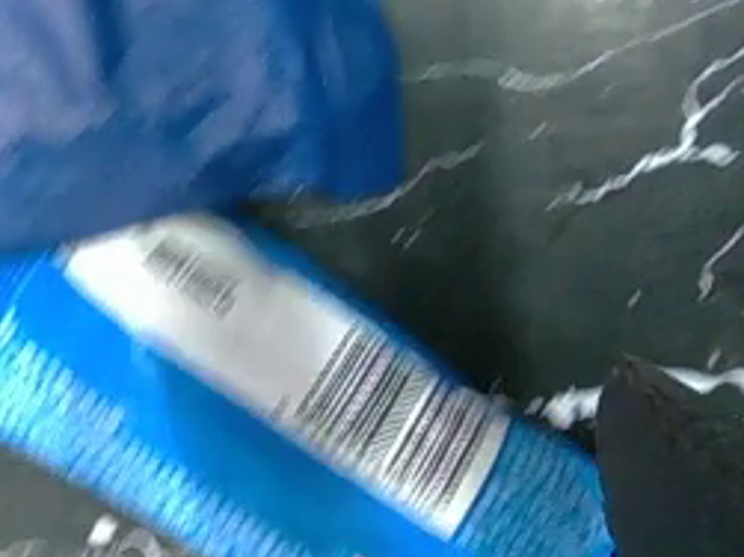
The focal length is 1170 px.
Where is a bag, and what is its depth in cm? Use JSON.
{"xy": [173, 362], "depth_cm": 19.0}
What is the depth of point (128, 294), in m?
0.191
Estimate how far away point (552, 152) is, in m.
0.198
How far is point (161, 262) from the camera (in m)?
0.190
